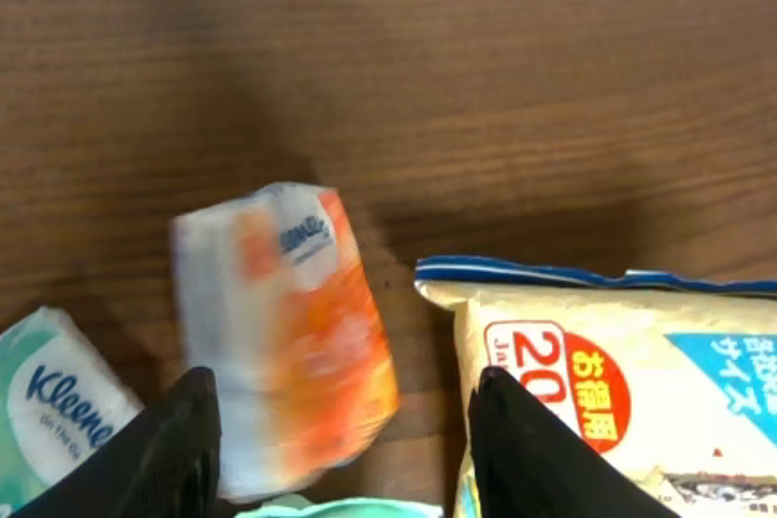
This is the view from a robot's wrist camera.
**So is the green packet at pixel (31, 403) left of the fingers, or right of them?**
From what I can see, left.

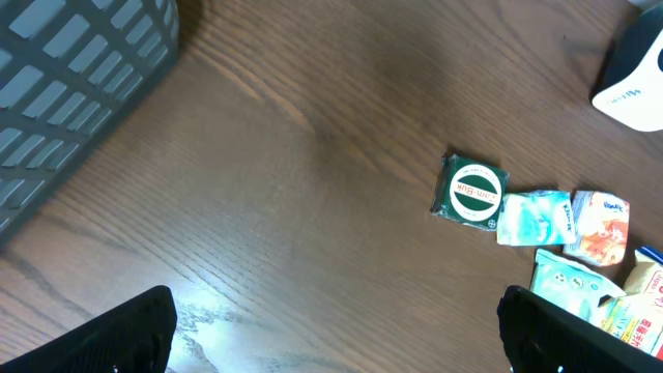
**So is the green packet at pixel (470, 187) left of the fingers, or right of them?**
From what I can see, right.

